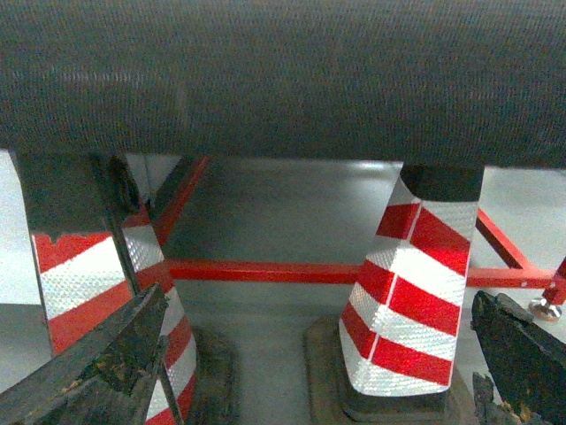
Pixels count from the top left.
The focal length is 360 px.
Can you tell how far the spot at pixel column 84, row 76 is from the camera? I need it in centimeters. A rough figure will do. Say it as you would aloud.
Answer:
thirteen centimetres
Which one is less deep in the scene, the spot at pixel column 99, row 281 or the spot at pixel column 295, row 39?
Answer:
the spot at pixel column 295, row 39
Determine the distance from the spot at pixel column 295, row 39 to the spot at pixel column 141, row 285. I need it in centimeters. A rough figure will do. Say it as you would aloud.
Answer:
forty-eight centimetres
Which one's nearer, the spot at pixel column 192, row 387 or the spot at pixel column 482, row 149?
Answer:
the spot at pixel column 482, row 149
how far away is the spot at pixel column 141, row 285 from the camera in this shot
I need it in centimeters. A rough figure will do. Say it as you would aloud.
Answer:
fifty-two centimetres
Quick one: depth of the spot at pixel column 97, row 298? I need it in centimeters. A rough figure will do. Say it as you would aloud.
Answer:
fifty centimetres
